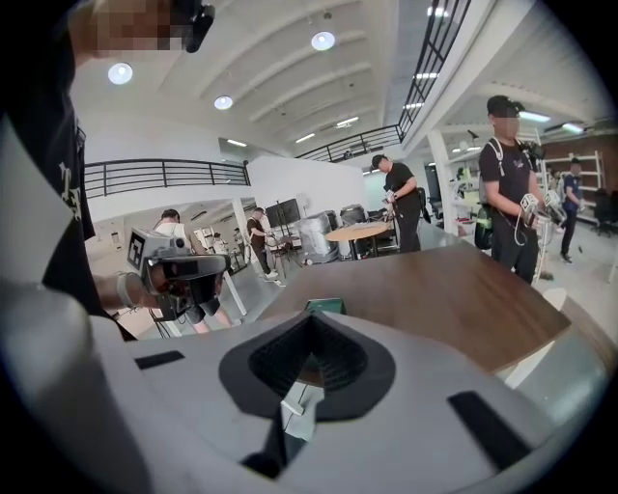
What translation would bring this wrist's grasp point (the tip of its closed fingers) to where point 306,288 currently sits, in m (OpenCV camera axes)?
(-0.018, 0.197, 0.702)

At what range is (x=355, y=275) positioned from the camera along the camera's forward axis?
777 millimetres

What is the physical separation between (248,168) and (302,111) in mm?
3850

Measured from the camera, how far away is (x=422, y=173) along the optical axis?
4.466 metres

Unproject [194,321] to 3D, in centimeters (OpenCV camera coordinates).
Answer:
(-120.8, 80.5, 116.3)

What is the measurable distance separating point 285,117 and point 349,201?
5.635 metres

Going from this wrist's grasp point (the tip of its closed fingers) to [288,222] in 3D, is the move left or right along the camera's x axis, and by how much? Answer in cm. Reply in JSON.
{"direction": "left", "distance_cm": 71.0}

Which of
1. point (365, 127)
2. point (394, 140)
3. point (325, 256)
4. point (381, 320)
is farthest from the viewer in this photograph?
point (365, 127)

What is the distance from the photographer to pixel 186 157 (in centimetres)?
308.1

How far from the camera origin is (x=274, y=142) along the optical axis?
265.65 inches

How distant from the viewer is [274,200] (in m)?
4.765

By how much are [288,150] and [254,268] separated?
24.033ft

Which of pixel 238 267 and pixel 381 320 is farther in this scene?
pixel 238 267

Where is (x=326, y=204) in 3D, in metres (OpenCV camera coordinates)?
(0.450, -1.148, 4.025)

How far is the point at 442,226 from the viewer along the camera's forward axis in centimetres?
295.6

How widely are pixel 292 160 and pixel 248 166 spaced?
199.3 cm

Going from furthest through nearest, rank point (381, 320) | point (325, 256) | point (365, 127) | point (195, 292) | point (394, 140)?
1. point (365, 127)
2. point (394, 140)
3. point (325, 256)
4. point (381, 320)
5. point (195, 292)

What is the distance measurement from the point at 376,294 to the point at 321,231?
2.400 meters

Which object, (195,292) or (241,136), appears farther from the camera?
(241,136)

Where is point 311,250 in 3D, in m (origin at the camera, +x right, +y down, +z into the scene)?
(0.009, 0.127, 3.072)

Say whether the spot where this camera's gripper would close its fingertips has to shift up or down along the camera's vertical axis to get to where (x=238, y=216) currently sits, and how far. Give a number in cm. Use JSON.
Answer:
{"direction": "up", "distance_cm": 100.6}

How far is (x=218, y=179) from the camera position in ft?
13.327

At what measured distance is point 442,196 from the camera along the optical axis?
2.343 meters

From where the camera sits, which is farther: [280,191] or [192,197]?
[280,191]

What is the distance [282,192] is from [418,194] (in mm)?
3980

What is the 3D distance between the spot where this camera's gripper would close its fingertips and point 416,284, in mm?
627

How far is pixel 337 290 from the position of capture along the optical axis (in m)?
0.690
